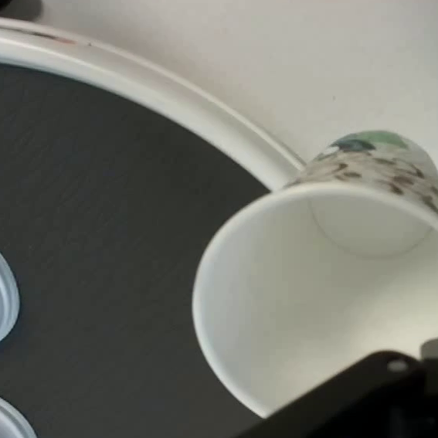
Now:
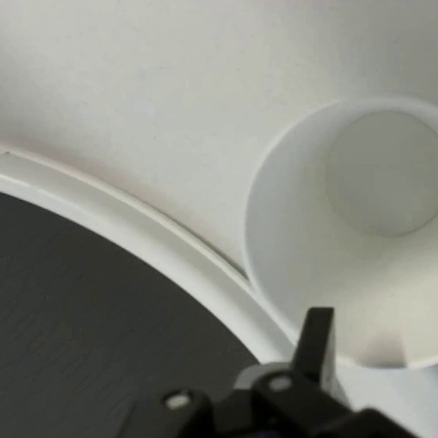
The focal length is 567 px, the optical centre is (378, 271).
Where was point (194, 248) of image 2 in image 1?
[266, 139]
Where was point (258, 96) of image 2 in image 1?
out of view
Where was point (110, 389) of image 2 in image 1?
[185, 279]
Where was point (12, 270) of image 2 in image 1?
[95, 161]
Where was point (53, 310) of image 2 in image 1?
[133, 201]
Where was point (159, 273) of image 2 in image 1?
[233, 164]
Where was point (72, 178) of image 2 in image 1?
[151, 69]
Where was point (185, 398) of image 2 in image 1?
on the gripper
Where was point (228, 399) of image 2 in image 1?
on the gripper
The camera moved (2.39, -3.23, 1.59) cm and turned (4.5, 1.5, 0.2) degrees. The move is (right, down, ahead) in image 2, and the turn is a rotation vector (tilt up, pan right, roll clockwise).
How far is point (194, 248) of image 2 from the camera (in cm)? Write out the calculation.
In image 1: (266, 139)
Lens distortion: small
Without the rotation = (266, 139) rotated by (-4.5, -1.5, -0.2) degrees = (252, 185)
Disparity in y = 185 − 248 = -63 px
Pixels from centre = 185 − 271 = -86 px
Depth = (focal length × move down − pixels from centre × move ahead) / disparity = (567 × (-3.23) − (-86) × 1.59) / (-63) = (-1831.41 − (-136.74)) / (-63) = -1694.67 / (-63) = 26.9 cm
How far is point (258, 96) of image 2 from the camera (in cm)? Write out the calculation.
In image 1: out of view, so can't triangulate
Estimated depth ≈ 26.6 cm
